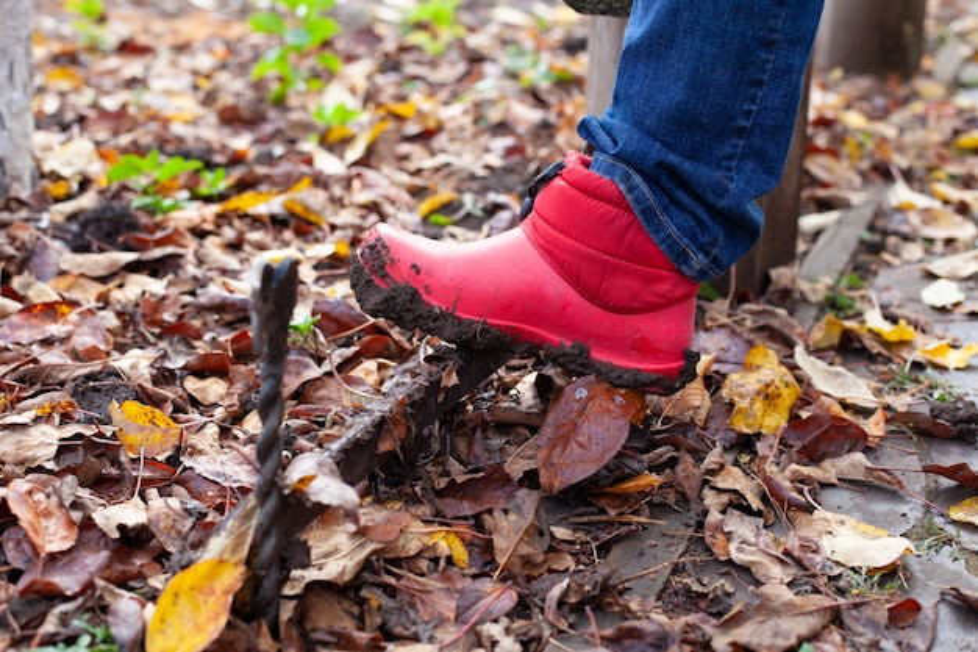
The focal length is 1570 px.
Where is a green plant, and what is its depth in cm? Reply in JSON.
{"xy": [153, 179], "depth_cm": 178.2}
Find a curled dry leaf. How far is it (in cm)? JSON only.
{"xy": [853, 540], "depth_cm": 121.2}
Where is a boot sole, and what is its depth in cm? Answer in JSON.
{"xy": [488, 333], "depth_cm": 125.3}
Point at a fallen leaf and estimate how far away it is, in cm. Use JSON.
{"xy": [583, 432], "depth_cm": 124.1}
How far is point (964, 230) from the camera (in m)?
1.89
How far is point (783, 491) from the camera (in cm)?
126.5
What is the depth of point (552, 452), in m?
1.24
